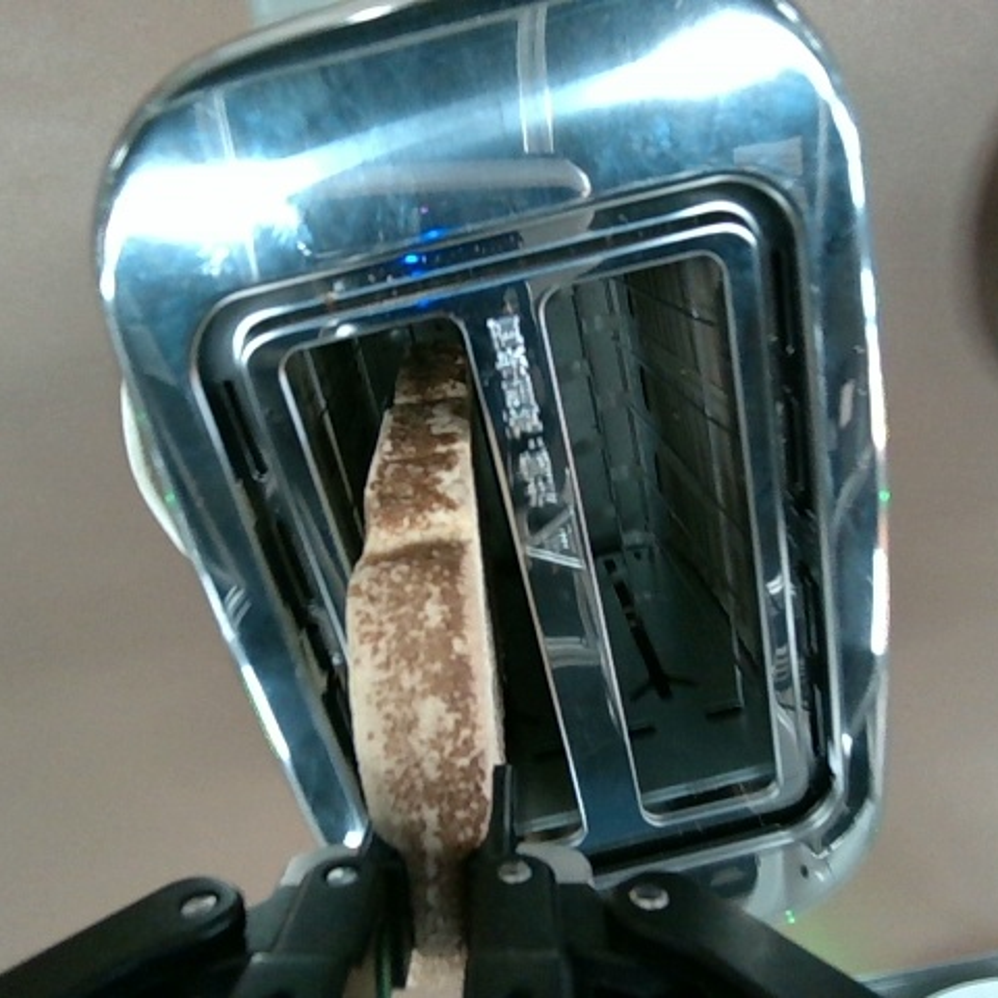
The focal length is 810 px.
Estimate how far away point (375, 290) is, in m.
0.152
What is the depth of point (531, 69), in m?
0.139
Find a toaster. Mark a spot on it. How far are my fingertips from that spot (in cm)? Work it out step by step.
Where the fingertips would meet: at (450, 812), depth ≈ 16.4 cm
Toaster: at (603, 196), depth ≈ 14.7 cm
Forward = object depth − fingertip depth = 14.7 − 16.4 = -1.7 cm
Right of the fingertips ≈ 2.9 cm
Down from the fingertips ≈ -11.9 cm
Distance = √(forward² + right² + down²) = √((-1.7)² + 2.9² + (-11.9)²) = 12.4 cm
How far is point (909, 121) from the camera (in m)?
0.318
